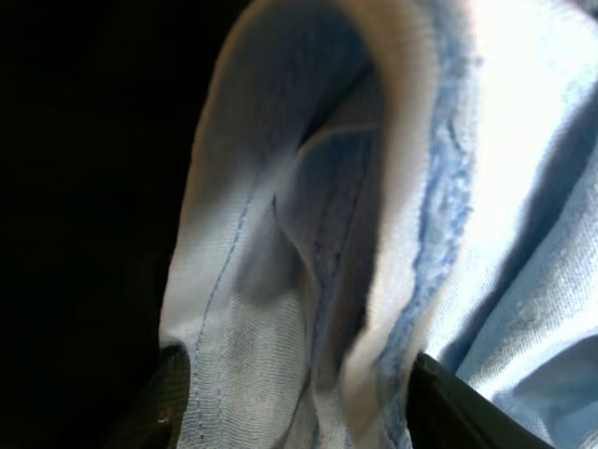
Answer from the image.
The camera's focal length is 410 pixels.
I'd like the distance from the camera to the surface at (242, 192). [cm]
Estimated at 7.4 cm.

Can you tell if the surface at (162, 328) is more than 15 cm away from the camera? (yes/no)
no

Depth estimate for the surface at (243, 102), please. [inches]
I'd estimate 2.7 in.

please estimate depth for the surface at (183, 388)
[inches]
Maybe 3.5 in.

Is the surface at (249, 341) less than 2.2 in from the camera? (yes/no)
no

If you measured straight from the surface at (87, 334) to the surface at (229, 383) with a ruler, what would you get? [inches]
Close to 1.3 in.

